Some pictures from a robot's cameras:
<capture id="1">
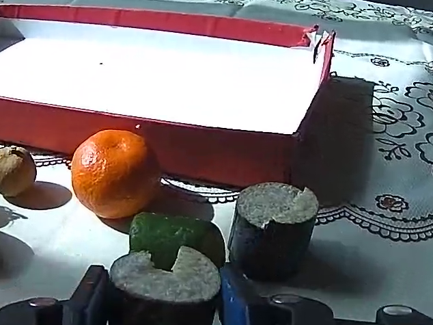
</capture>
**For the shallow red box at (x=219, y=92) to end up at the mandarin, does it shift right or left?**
left

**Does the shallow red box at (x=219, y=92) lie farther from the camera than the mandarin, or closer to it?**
farther

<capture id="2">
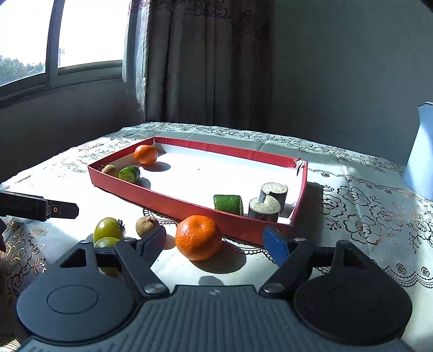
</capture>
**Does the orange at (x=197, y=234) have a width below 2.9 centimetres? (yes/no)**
No

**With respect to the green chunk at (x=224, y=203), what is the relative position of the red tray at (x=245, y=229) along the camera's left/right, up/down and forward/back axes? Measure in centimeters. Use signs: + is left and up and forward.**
-2.0, -2.3, -2.4

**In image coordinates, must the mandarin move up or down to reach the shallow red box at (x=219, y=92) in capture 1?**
up

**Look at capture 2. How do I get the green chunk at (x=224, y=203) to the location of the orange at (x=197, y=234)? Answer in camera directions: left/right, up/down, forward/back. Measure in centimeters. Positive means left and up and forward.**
+2.6, -2.2, -4.8

